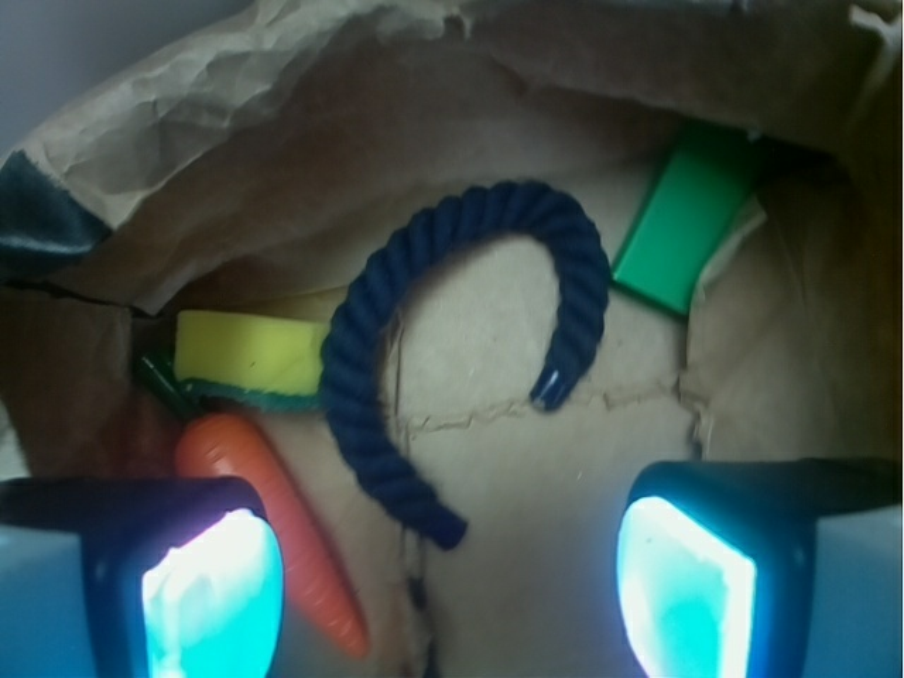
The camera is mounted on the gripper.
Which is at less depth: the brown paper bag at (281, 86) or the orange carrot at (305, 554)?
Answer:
the brown paper bag
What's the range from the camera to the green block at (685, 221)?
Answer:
0.155 m
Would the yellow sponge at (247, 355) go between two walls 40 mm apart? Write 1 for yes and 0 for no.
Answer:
1
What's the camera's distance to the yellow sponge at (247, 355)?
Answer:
0.146 m
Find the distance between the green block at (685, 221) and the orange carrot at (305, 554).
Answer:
0.170 m
